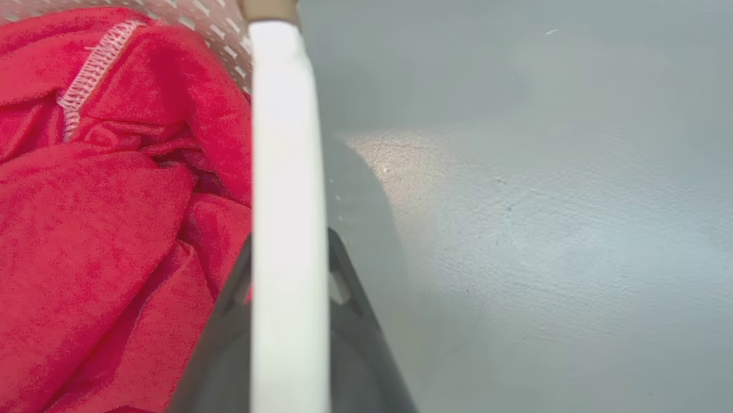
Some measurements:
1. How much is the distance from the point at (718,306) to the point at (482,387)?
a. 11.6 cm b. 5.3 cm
a
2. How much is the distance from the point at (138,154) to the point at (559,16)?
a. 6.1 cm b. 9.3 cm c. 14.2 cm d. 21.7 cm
d
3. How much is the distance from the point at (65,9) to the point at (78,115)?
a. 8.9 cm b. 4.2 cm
b
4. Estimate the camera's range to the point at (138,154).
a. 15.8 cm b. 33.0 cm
a
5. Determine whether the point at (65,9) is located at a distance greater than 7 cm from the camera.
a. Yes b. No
a
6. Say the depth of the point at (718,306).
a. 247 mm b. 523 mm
a
